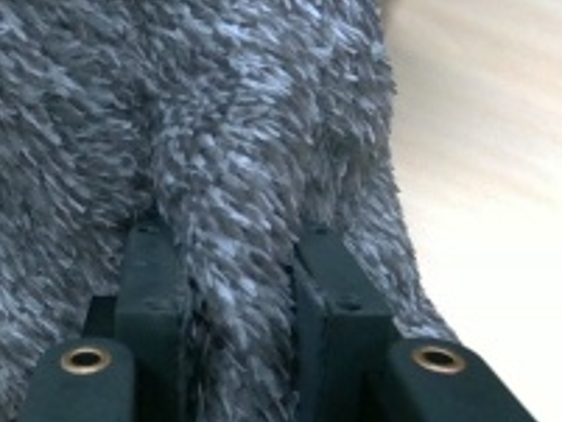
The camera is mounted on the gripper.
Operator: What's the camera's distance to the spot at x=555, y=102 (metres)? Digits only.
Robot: 0.310
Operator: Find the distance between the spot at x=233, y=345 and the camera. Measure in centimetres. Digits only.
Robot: 8.1
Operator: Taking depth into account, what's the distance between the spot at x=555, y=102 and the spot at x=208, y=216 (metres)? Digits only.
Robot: 0.266
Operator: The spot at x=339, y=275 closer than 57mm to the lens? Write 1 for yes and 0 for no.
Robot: 0
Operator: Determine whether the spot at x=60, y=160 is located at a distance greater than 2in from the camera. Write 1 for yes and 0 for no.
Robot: 1
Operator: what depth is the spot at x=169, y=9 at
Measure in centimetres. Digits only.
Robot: 10.0
